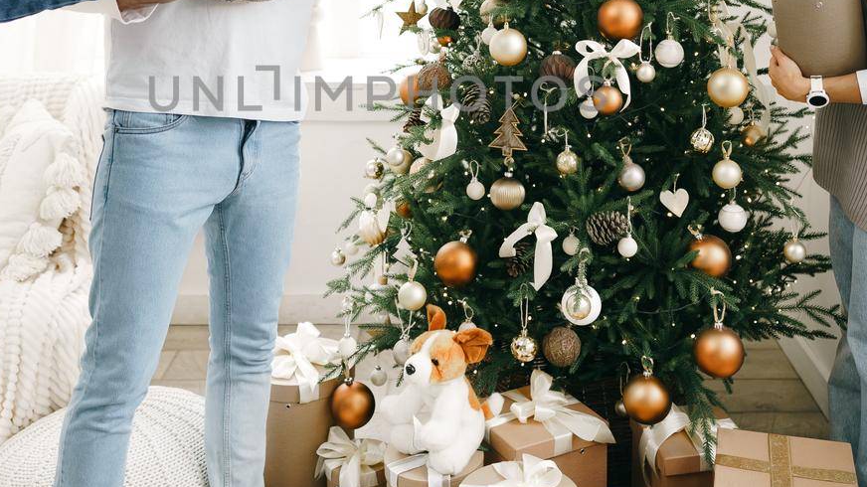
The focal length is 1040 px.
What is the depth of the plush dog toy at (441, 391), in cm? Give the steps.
Edges: (468, 324), (401, 459)
Actual span ≈ 27.4 cm
Span in the image = √((468 - 401)² + (459 - 324)²) = 151 px
Depth = focal length · actual span / span in the image = 1040 · 27.4 / 151 = 188.7 cm
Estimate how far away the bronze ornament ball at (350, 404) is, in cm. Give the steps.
Edges: (352, 381), (352, 433)
Actual span ≈ 10.4 cm
Span in the image = 433 - 381 = 52 px
Depth = focal length · actual span / span in the image = 1040 · 10.4 / 52 = 208.0 cm
